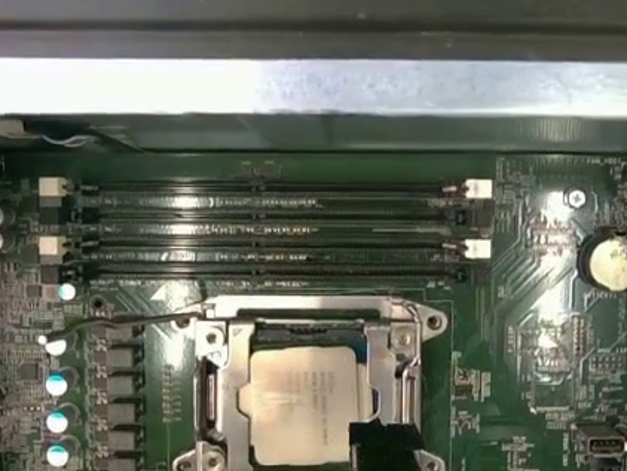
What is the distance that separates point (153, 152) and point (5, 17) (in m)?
0.156

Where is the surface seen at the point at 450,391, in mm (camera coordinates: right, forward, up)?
(53, 224, -60)

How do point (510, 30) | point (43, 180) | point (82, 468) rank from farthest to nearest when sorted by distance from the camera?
1. point (82, 468)
2. point (43, 180)
3. point (510, 30)

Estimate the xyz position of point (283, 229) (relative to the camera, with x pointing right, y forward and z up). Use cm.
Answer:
(-1.1, 22.2, 0.2)

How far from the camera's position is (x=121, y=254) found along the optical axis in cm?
22.6

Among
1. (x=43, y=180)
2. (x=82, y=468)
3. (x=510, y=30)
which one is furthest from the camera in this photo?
(x=82, y=468)

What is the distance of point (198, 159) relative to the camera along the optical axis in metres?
0.224

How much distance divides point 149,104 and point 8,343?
196 millimetres

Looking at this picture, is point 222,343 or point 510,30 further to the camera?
point 222,343

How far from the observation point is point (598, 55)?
69mm

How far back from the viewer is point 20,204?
228mm

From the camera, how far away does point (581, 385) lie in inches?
8.71

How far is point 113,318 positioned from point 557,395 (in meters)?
0.172

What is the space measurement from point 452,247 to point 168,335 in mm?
112

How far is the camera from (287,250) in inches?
8.76

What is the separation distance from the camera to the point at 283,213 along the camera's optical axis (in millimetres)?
222

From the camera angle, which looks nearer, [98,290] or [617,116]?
[617,116]

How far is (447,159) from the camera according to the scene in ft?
0.712

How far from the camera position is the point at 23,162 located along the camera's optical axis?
0.748 feet

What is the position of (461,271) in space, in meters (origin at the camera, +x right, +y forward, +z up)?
(0.056, 0.218, -0.013)

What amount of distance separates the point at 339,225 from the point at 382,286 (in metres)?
0.028

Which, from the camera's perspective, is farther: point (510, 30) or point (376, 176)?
point (376, 176)
